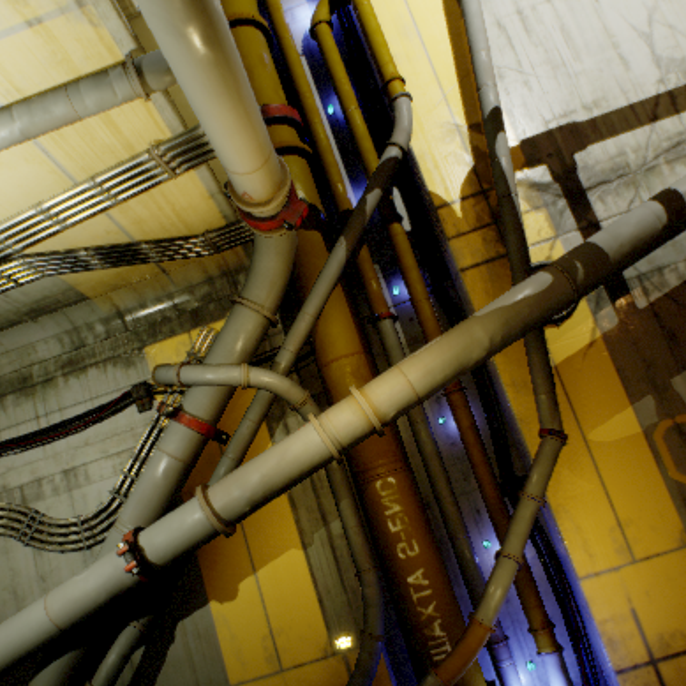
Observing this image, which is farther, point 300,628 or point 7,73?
point 300,628

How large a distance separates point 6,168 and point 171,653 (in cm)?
551

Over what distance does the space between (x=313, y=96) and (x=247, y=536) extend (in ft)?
20.5

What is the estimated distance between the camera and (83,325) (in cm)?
779

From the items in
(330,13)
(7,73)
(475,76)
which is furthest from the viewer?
(330,13)

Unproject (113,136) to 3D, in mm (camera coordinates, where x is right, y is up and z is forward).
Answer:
(-2028, 1771, 5295)

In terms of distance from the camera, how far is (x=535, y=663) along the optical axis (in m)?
6.35

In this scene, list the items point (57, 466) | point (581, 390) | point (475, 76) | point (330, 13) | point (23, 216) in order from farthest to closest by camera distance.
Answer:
1. point (330, 13)
2. point (475, 76)
3. point (57, 466)
4. point (581, 390)
5. point (23, 216)

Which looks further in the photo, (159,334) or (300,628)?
(159,334)

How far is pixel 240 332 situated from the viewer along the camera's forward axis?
6.82m

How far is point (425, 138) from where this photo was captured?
321 inches

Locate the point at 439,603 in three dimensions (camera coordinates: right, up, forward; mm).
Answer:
(1109, -2992, 6073)

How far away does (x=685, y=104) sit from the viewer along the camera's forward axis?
7849mm

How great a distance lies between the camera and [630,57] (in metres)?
8.15

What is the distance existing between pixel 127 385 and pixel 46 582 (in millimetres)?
2744

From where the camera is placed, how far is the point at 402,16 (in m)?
8.78

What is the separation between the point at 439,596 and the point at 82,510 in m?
4.68

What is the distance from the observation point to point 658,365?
685cm

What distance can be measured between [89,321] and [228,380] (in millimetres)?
2605

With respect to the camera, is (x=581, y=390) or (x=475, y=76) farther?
(x=475, y=76)

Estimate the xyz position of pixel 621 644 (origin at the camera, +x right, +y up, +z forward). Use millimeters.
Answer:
(3140, -3407, 5939)

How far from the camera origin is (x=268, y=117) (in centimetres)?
810

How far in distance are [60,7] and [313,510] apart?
208 inches
